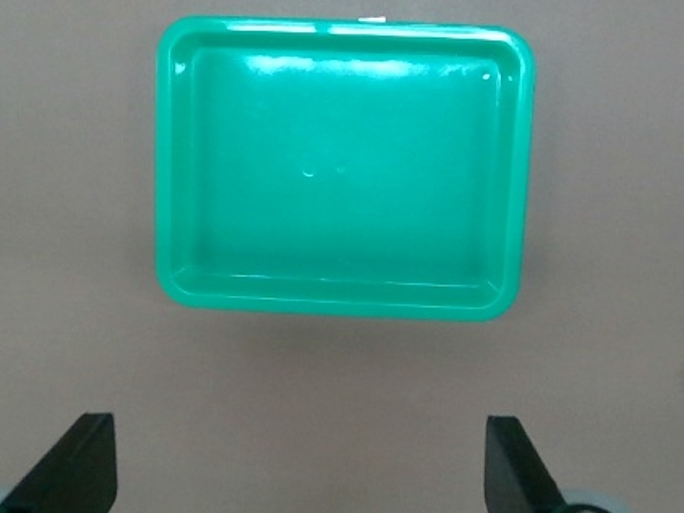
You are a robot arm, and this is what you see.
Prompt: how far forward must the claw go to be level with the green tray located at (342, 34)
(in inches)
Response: 15.9in in the pointing direction.

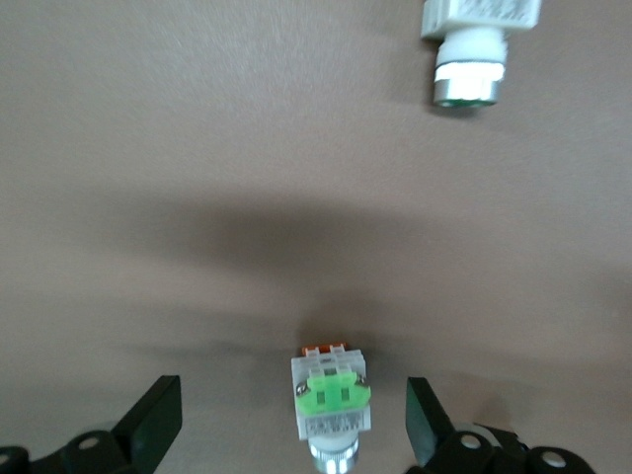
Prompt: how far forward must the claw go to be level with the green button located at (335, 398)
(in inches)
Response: 0.8in in the pointing direction.

